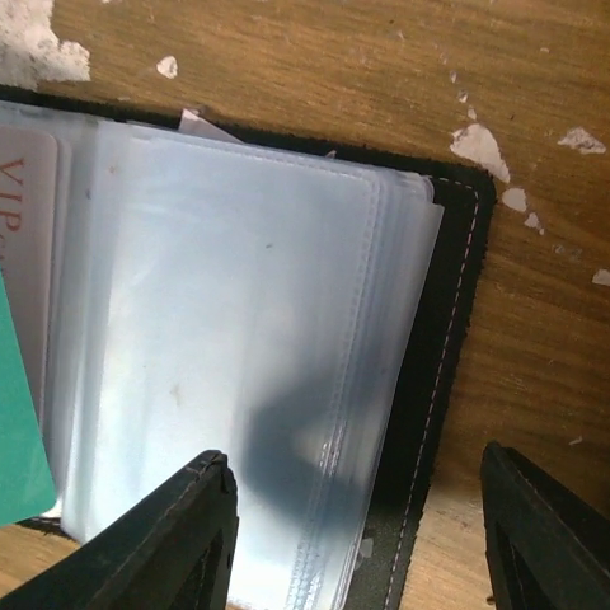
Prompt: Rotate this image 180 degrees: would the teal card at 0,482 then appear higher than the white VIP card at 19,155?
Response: yes

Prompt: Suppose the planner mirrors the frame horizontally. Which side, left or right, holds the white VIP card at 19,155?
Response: right

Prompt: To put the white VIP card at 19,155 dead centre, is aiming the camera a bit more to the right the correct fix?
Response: no

